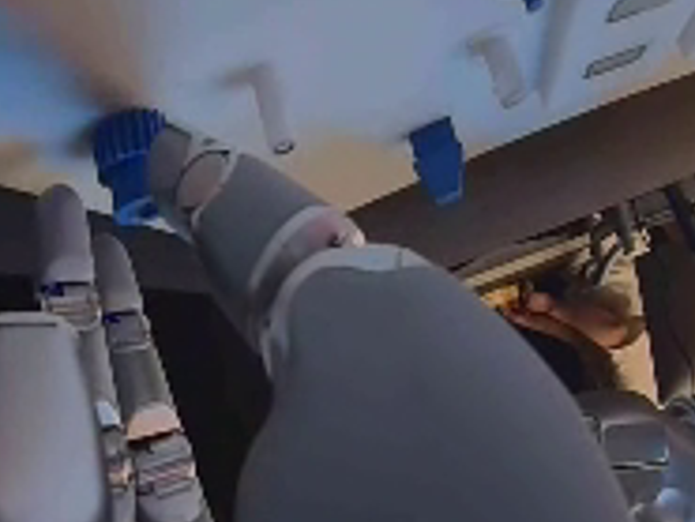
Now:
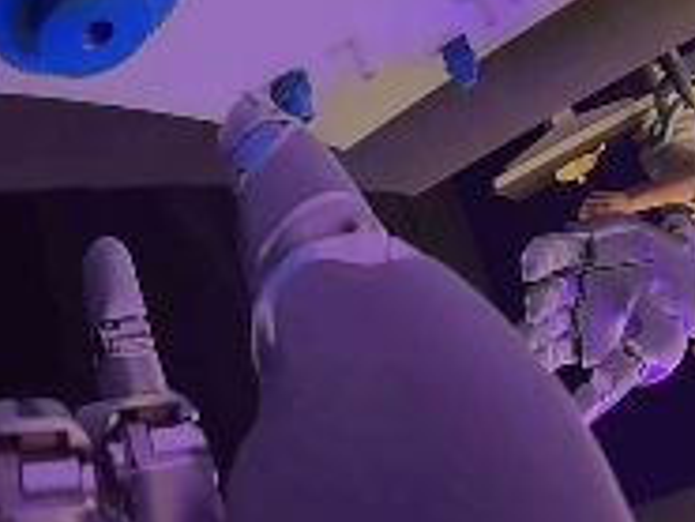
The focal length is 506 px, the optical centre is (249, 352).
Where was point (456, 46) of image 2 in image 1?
[435, 134]
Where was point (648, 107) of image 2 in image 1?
[582, 246]
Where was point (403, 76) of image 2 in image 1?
[345, 162]
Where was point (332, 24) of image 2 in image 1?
[224, 24]
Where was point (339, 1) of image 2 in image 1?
out of view
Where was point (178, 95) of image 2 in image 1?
out of view
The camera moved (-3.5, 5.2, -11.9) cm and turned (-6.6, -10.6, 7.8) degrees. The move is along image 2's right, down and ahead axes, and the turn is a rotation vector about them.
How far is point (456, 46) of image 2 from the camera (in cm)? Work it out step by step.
In image 1: (435, 134)
Lens distortion: too large to triangulate
Depth ≈ 27.8 cm
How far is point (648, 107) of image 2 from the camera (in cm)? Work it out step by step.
In image 1: (582, 246)
Lens distortion: too large to triangulate
Depth ≈ 120.5 cm
